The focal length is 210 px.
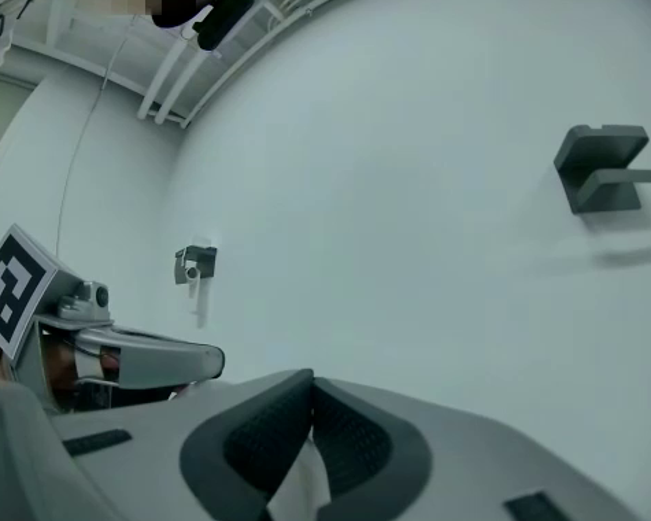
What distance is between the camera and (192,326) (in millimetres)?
729

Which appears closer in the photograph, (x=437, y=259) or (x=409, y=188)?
(x=437, y=259)

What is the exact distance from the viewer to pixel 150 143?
1.40m

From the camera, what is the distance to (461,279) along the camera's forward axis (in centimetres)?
29.6

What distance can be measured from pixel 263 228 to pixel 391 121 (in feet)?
1.44

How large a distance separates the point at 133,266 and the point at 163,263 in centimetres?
43.2

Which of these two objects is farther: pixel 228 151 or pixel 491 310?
pixel 228 151

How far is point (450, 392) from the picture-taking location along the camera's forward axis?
0.857 ft

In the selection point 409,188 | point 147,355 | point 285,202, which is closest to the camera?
point 147,355

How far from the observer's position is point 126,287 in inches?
45.11

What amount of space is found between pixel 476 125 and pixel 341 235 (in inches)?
14.08

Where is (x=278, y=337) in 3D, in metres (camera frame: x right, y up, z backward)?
(-0.111, -0.187, -0.467)

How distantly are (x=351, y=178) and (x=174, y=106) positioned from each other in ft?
7.33

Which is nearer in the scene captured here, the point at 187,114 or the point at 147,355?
the point at 147,355

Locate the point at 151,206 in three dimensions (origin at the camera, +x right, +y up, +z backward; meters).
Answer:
(-1.466, 0.481, -1.390)

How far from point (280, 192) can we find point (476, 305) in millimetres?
542

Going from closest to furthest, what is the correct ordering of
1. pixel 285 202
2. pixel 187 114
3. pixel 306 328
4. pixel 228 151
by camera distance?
1. pixel 306 328
2. pixel 285 202
3. pixel 228 151
4. pixel 187 114

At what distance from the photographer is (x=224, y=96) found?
48.92 inches

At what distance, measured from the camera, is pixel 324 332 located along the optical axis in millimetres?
406

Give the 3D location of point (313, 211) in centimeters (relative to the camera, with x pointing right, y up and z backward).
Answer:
(-2.9, 11.9, -49.4)

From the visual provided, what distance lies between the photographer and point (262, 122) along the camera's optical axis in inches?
29.80

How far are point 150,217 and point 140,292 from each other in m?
0.63

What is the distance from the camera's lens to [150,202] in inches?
54.39
